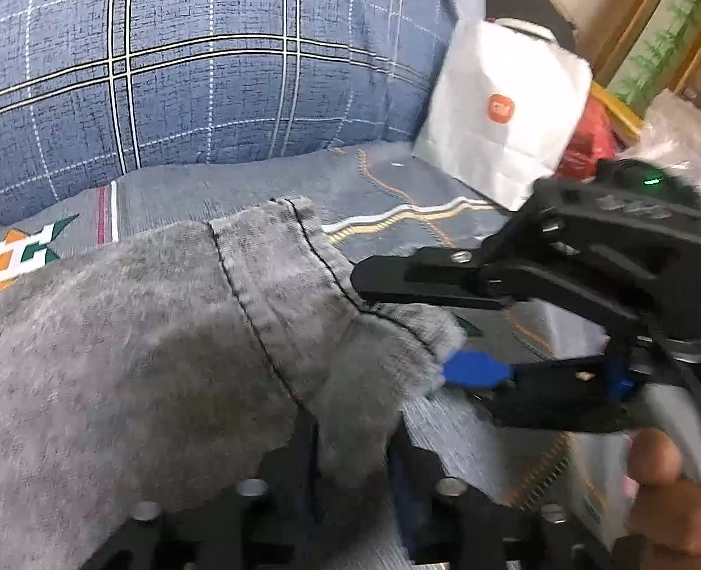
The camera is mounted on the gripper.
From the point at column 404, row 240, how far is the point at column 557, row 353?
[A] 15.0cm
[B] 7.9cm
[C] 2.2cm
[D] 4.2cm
A
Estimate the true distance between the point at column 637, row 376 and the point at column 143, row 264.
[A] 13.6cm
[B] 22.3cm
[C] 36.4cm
B
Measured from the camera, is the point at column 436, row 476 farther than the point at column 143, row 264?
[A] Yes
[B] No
B
